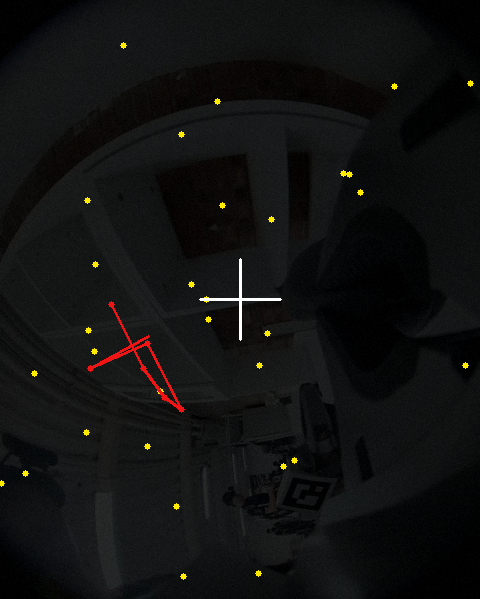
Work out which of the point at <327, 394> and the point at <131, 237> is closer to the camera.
the point at <131, 237>

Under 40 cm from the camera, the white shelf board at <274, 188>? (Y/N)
Y

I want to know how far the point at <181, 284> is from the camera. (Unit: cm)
about 35.3 cm

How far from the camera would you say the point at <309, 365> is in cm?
about 80.5 cm

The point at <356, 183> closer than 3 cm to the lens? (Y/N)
N

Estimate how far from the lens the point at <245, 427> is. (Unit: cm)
about 209.0 cm

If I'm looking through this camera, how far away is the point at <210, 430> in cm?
about 297.4 cm

